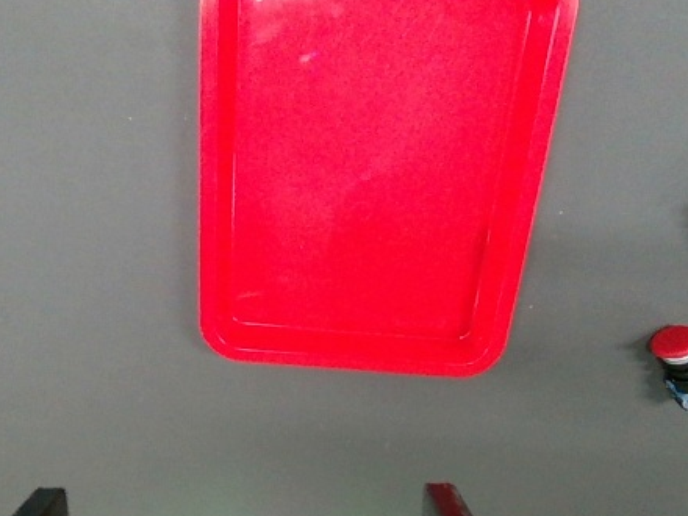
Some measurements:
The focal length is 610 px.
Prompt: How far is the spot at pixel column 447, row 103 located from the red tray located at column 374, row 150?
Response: approximately 2.6 inches

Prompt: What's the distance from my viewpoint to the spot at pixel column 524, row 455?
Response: approximately 23.5 inches

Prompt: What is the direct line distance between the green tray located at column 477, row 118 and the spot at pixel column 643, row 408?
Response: not visible

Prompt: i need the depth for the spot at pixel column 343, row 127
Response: approximately 19.3 inches

